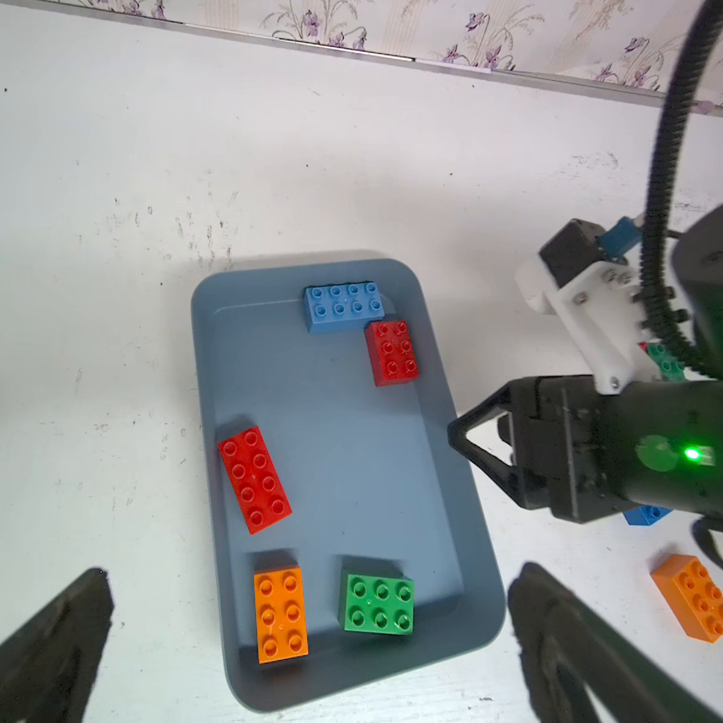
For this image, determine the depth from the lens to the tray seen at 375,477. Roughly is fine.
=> roughly 0.32 meters
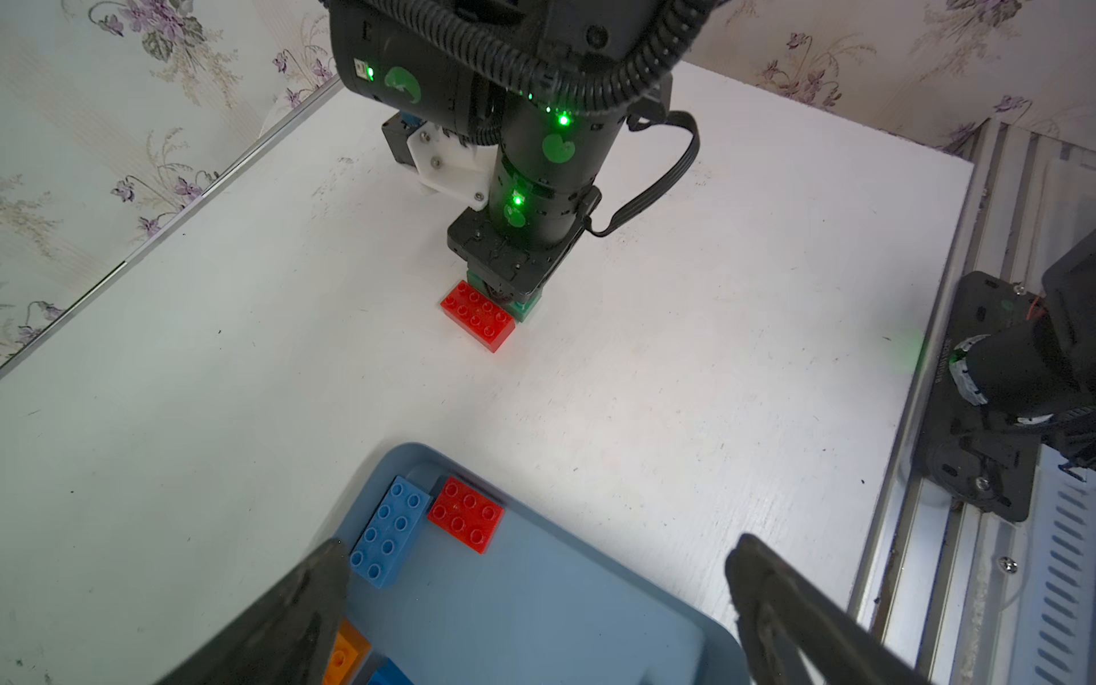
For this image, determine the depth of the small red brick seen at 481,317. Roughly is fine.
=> roughly 0.35 meters
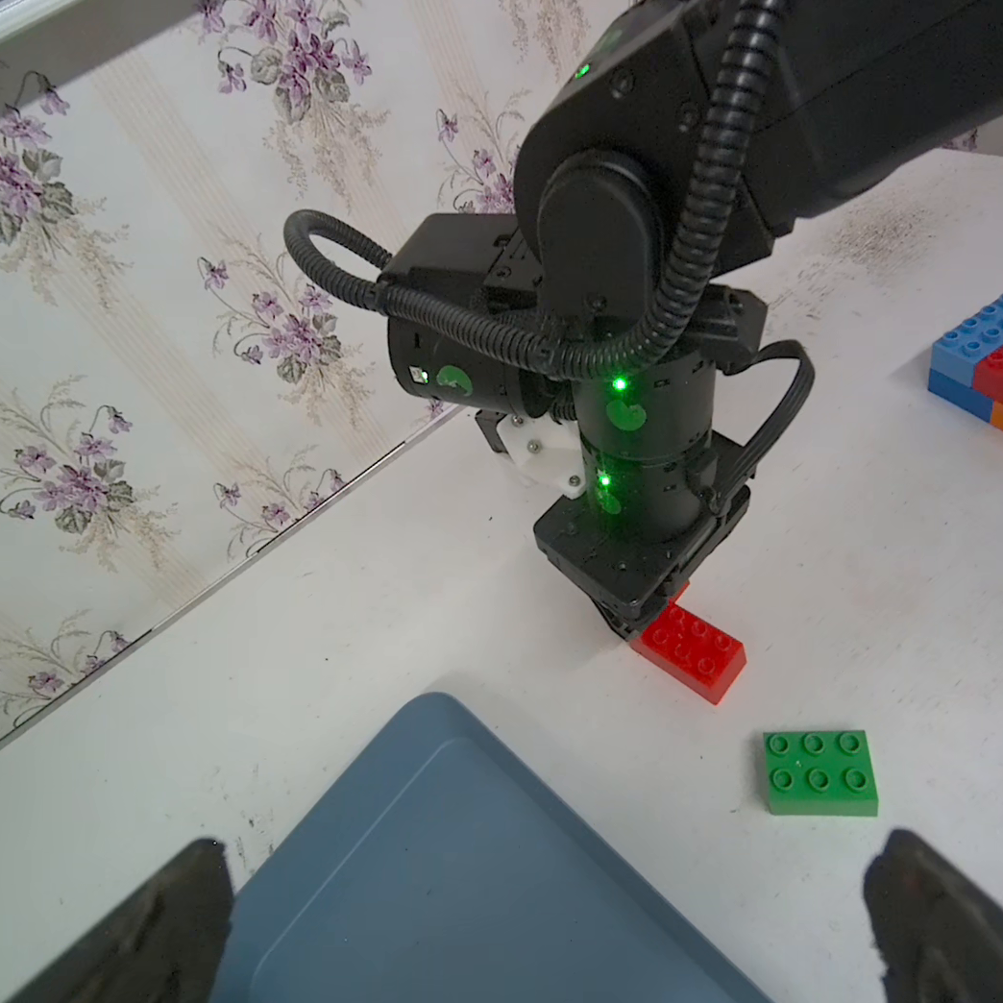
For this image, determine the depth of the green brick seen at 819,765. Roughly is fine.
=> roughly 0.31 meters
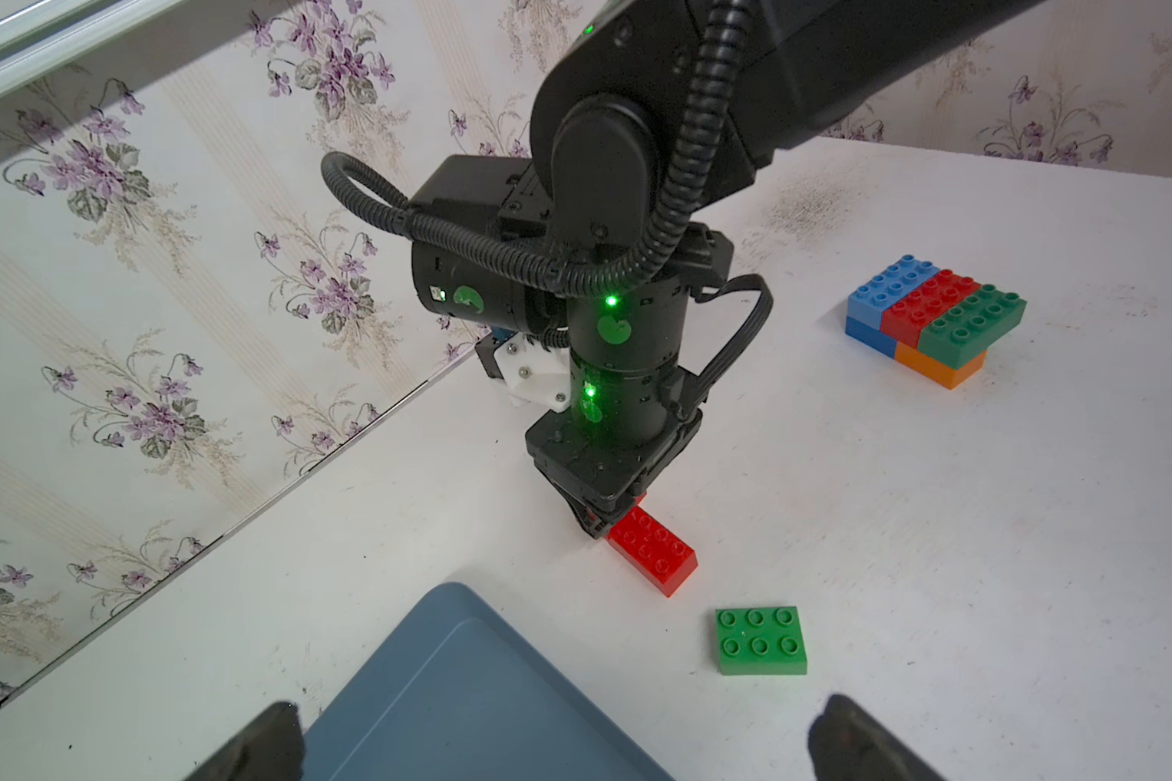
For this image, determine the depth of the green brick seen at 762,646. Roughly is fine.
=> roughly 0.30 meters
